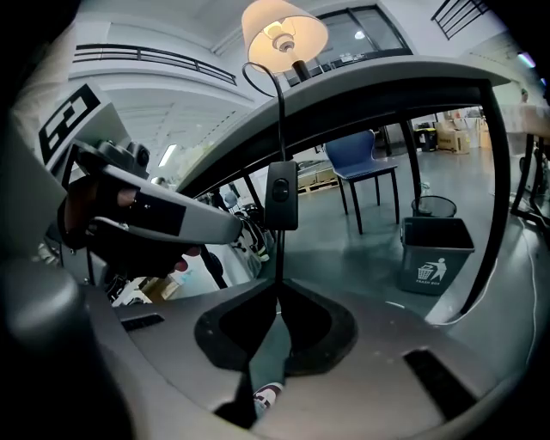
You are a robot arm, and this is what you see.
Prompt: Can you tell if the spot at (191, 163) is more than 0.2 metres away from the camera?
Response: yes

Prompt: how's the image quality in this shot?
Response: it's a wide fisheye view with strong distortion and dark corners, and it looks a bit soft.

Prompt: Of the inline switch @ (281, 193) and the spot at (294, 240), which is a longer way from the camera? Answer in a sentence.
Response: In terms of distance to the camera, between the inline switch @ (281, 193) and the spot at (294, 240) the larger belongs to the spot at (294, 240).

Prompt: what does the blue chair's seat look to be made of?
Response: probably molded plastic

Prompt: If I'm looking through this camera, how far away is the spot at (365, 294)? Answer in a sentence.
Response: In this image, the depth of the spot at (365, 294) is roughly 0.477 metres.

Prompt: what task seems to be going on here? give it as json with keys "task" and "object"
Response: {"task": "operating the lamp's switch", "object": "switch on the lamp's cord"}

